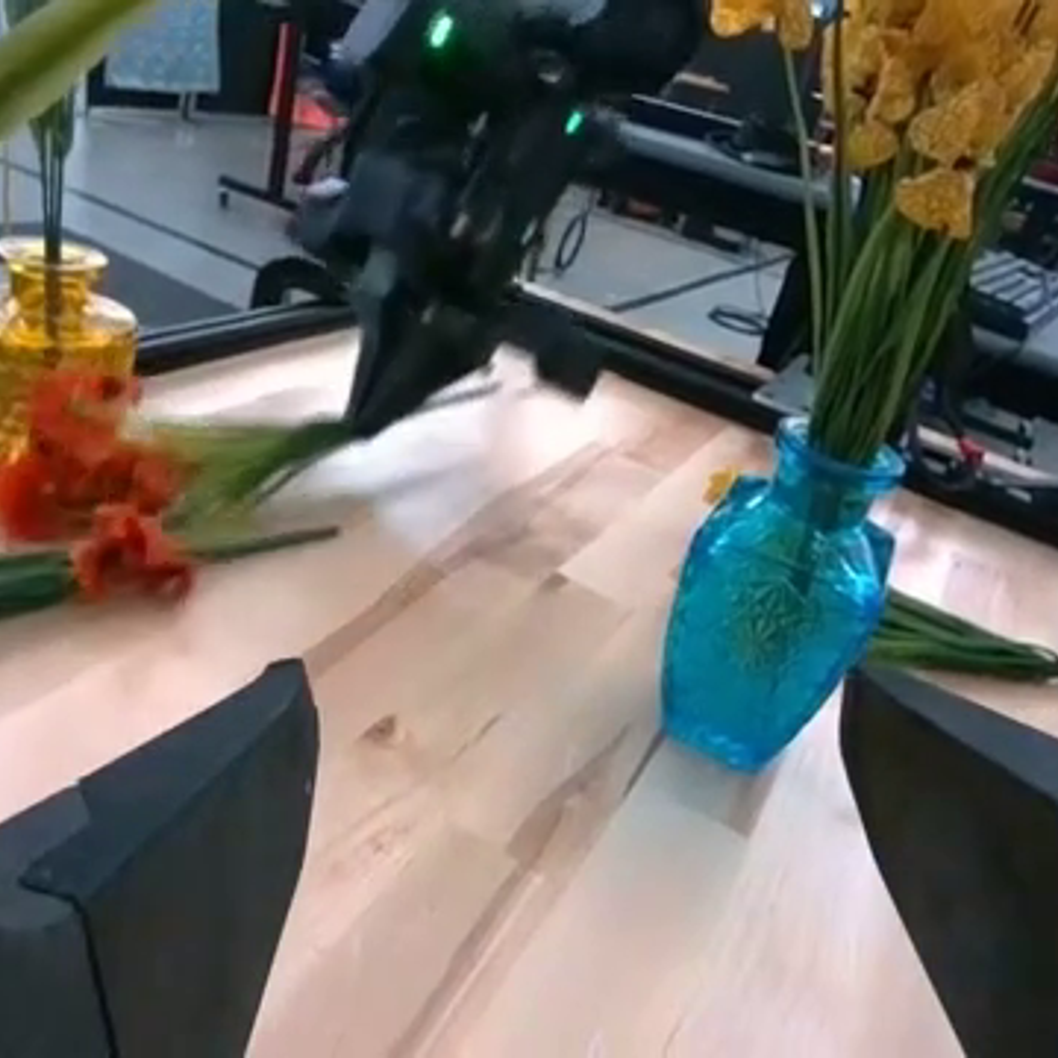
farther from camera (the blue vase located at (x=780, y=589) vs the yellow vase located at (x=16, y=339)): The yellow vase
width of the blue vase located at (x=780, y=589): 7 centimetres
